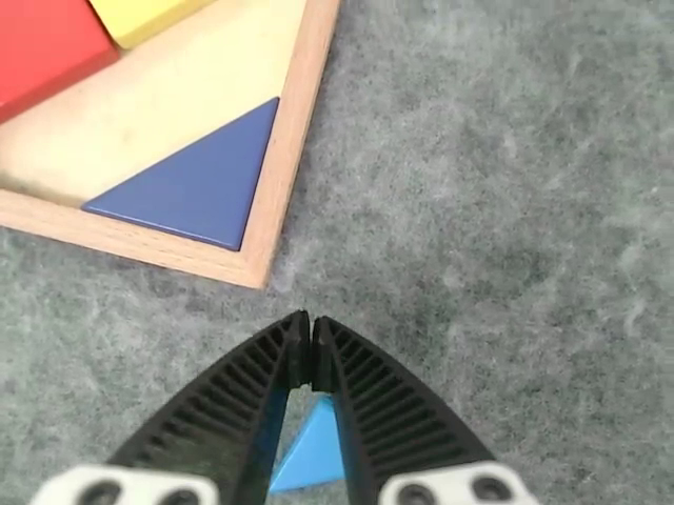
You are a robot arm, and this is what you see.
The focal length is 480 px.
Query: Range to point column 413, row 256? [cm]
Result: 15.9 cm.
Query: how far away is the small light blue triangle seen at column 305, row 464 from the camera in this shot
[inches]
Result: 5.9 in.
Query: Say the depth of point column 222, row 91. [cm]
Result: 15.2 cm.
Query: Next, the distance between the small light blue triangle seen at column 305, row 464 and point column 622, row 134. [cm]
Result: 15.0 cm.
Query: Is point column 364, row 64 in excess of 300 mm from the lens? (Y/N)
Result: N.
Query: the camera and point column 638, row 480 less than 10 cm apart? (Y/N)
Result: N.
